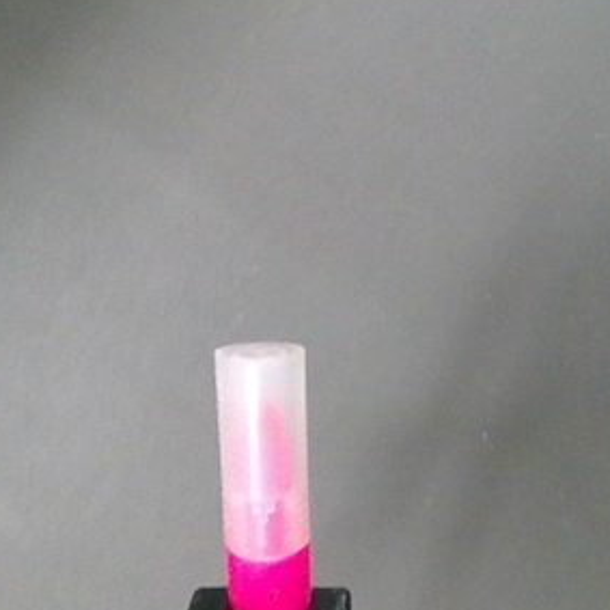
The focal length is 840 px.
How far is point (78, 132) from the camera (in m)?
0.463
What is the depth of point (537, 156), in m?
0.488
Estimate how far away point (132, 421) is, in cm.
46.5
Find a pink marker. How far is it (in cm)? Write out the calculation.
Location: (264, 458)
Endpoints: (231, 605), (309, 603)
Size in the image = √((309 - 231)² + (605 - 603)²) = 78 px
Actual size ≈ 1.4 cm
Distance from the camera = focal length · actual size / size in the image = 840 · 1.4 / 78 = 15.1 cm
